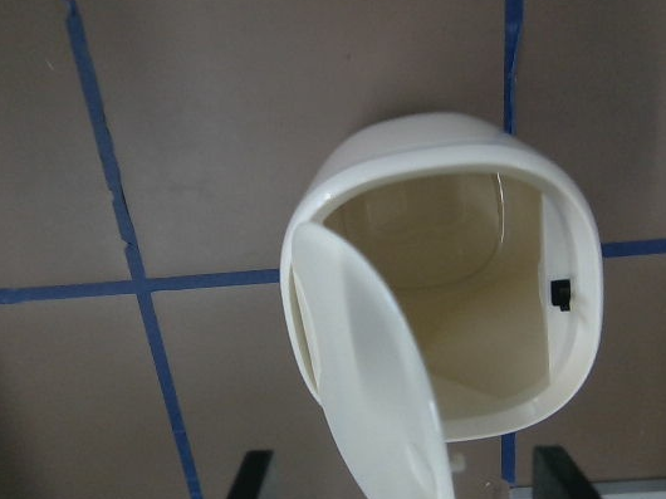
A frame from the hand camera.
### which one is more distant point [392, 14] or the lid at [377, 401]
point [392, 14]

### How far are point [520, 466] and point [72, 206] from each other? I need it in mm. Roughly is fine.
approximately 354 millimetres

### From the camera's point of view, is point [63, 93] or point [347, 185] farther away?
point [63, 93]

